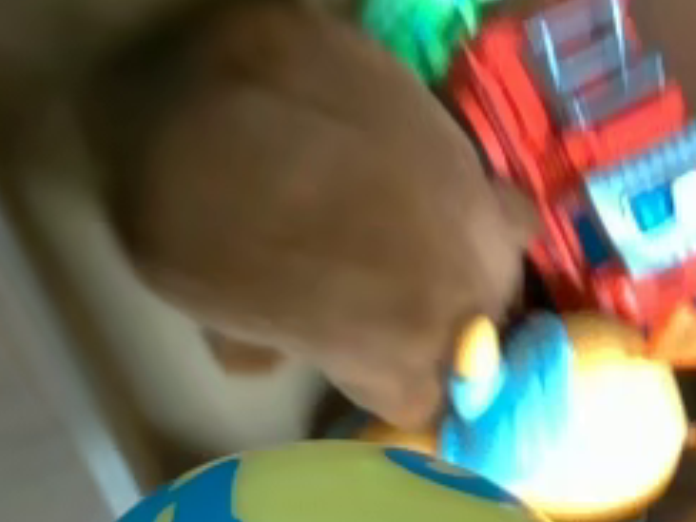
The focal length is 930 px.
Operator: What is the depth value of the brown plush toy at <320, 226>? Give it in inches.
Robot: 7.9 inches
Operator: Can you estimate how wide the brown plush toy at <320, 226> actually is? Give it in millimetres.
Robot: 71 millimetres
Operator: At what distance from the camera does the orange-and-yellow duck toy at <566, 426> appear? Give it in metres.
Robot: 0.205 metres
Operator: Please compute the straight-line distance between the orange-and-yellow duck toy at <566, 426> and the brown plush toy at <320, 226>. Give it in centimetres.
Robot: 7.0 centimetres
